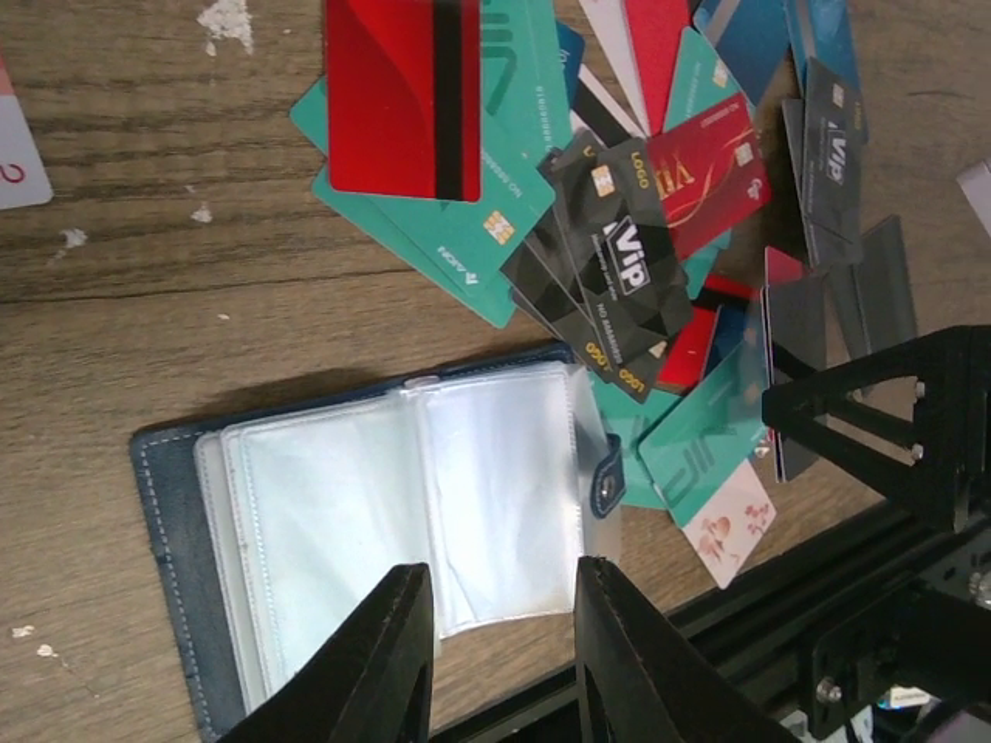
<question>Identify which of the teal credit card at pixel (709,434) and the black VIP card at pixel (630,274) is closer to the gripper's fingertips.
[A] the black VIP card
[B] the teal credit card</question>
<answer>[A] the black VIP card</answer>
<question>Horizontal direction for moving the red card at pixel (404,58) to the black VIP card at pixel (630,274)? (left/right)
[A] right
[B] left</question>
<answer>[A] right</answer>
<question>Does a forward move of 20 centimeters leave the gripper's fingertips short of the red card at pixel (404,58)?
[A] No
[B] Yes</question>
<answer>[A] No</answer>
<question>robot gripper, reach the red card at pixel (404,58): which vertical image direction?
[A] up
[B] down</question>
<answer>[A] up</answer>
